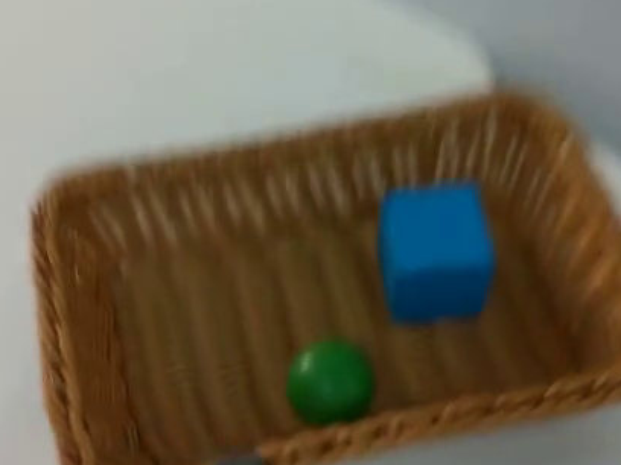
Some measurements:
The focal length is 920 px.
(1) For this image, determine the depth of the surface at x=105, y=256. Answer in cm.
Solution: 53.5cm.
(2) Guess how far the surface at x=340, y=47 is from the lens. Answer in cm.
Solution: 69.9cm.
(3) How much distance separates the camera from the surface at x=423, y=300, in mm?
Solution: 511mm.
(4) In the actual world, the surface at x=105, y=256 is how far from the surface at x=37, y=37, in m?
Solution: 0.249m.
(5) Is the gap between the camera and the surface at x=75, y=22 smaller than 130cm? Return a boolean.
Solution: True
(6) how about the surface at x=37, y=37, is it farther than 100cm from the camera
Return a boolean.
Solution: False
